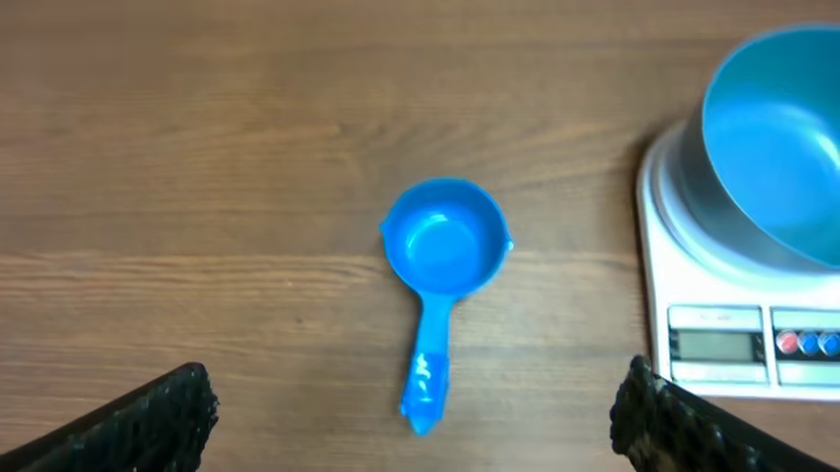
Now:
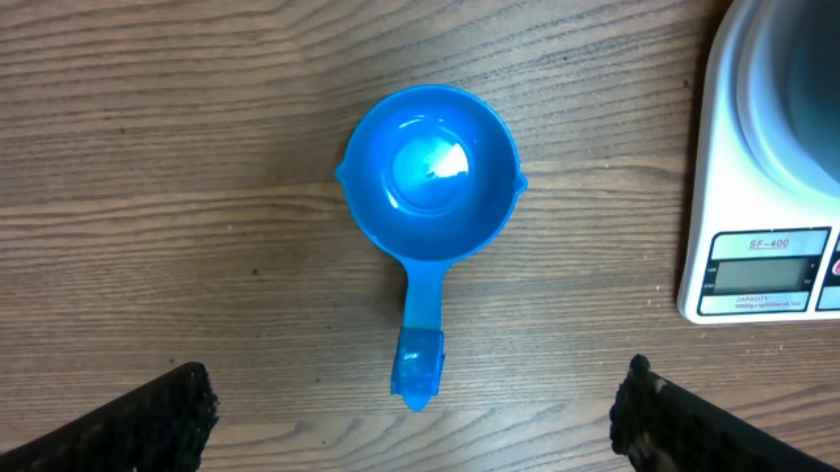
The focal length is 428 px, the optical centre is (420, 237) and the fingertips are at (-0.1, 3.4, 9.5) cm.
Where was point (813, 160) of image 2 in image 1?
[724, 247]
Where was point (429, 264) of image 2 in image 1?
[441, 297]
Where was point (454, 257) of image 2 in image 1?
[460, 293]
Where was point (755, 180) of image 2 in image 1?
[689, 265]
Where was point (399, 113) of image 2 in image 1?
[425, 198]
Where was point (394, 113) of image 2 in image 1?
[422, 196]
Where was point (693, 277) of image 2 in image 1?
[659, 344]
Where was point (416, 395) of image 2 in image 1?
[421, 417]
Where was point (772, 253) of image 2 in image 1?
[721, 326]
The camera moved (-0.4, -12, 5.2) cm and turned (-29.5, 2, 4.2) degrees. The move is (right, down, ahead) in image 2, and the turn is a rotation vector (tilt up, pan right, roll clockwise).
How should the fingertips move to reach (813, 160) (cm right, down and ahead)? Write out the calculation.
In image 1: (724, 247)
Lens distortion: small
Without the rotation = (724, 247) rotated by (29.5, -2, -4.2) degrees = (736, -16)
Parallax in y = -16 - 160 = -176 px
Pixels from centre = -16 - 237 = -253 px
Depth = (focal length * move down - pixels from centre * move ahead) / parallax = (428 * (-12) - (-253) * 5.2) / (-176) = (-5136 - (-1315.6)) / (-176) = -3820.4 / (-176) = 21.7 cm
Right of the camera ~ 20.2 cm
Down from the camera ~ -3.9 cm
From the fingertips = (right, down, depth) - fingertips = (20.2, -3.9, 21.7) - (-0.1, 3.4, 9.5) = (20.3, -7.3, 12.2) cm
Between the fingers? no
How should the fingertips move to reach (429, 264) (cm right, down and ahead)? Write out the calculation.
In image 1: (441, 297)
Lens distortion: small
Without the rotation = (441, 297) rotated by (29.5, -2, -4.2) degrees = (423, 67)
Parallax in y = 67 - 264 = -197 px
Pixels from centre = 67 - 237 = -170 px
Depth = (focal length * move down - pixels from centre * move ahead) / parallax = (428 * (-12) - (-170) * 5.2) / (-197) = (-5136 - (-884)) / (-197) = -4252 / (-197) = 21.6 cm
Right of the camera = (x - centre x) * depth / focal length = (429 - 420) * 21.6 / 428 = 0.5 cm
Down from the camera = (y - centre y) * depth / focal length = (264 - 237) * 21.6 / 428 = 1.4 cm
From the fingertips = (right, down, depth) - fingertips = (0.5, 1.4, 21.6) - (-0.1, 3.4, 9.5) = (0.6, -2.0, 12.1) cm
Between the fingers? no
